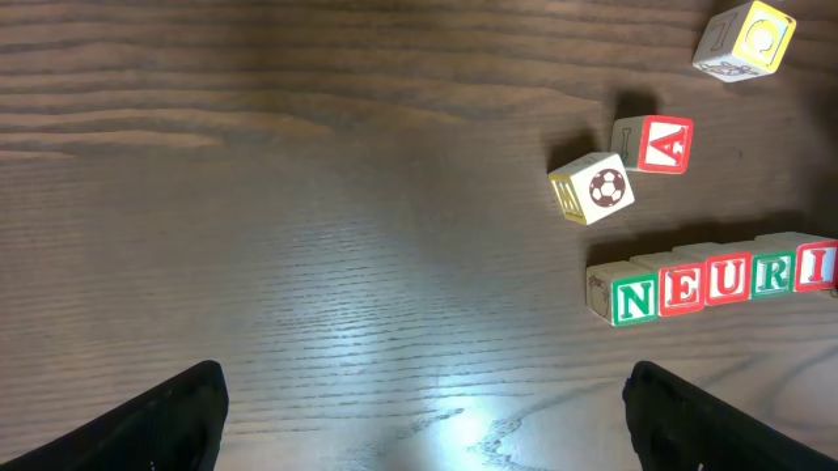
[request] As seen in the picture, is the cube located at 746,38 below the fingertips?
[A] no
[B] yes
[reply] A
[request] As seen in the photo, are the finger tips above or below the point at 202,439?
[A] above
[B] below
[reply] A
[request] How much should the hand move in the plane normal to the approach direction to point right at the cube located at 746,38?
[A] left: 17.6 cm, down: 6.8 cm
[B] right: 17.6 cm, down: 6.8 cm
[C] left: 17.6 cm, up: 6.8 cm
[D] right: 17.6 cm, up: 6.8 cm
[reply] D
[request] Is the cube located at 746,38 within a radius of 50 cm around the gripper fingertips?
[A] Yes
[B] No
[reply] A
